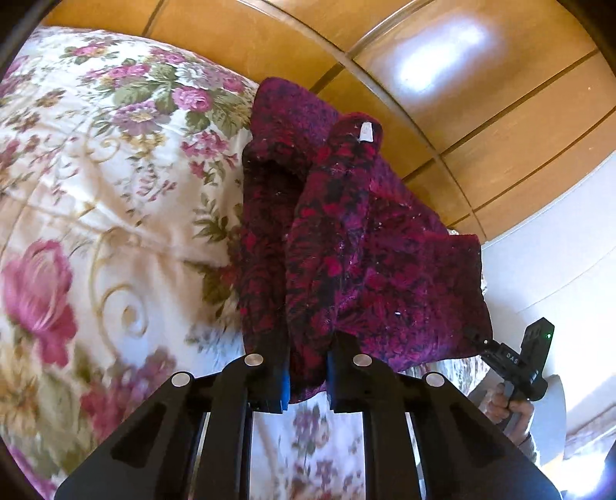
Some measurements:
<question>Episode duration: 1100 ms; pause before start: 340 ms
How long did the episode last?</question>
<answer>The episode lasted 1100 ms.</answer>
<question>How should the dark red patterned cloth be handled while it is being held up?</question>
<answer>Grip it gently by its edges and move slowly so it doesn't snag or slip.</answer>
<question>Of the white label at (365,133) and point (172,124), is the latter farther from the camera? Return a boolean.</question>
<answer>True</answer>
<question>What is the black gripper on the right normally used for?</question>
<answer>Grasping and holding things</answer>
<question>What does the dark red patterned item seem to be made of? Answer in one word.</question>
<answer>Fabric</answer>
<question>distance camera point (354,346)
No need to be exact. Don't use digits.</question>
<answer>Nine centimetres.</answer>
